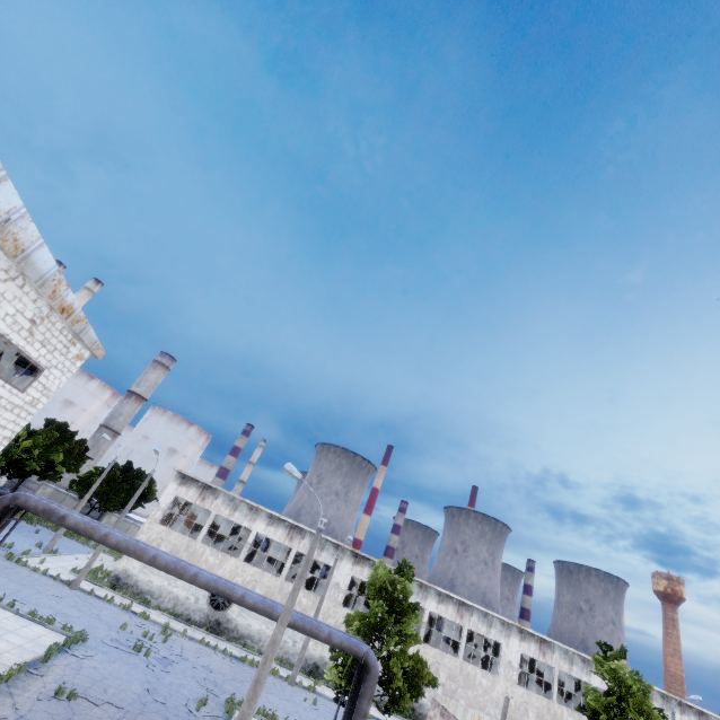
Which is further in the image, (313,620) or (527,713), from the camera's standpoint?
(527,713)

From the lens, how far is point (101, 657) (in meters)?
17.8

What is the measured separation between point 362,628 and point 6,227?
21.2 meters

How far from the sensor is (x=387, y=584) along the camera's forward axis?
61.8 ft

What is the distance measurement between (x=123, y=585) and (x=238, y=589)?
852 inches

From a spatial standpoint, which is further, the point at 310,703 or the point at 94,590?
the point at 94,590

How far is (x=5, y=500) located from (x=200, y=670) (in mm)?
15231

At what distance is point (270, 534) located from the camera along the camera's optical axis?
111ft

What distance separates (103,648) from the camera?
741 inches

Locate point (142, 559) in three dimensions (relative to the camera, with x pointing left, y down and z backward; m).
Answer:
(9.09, 8.35, -15.09)

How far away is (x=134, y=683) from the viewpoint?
16.8 metres

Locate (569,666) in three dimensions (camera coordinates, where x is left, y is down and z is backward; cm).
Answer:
(-2037, 2987, -3512)

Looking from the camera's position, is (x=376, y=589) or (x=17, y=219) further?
(x=376, y=589)

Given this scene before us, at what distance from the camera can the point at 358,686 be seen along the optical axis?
15849 millimetres

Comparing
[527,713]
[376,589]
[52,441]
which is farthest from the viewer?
[52,441]

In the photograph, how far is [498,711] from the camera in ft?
105

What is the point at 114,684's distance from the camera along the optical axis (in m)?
16.0

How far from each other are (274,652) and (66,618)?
1633 cm

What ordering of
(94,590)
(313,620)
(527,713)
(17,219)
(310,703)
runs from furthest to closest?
1. (527,713)
2. (94,590)
3. (310,703)
4. (313,620)
5. (17,219)

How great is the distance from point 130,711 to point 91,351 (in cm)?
1468

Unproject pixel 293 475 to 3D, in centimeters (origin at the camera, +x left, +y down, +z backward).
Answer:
(275, 483, -1502)

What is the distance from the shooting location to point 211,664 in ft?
76.3

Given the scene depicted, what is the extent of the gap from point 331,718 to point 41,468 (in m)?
38.8
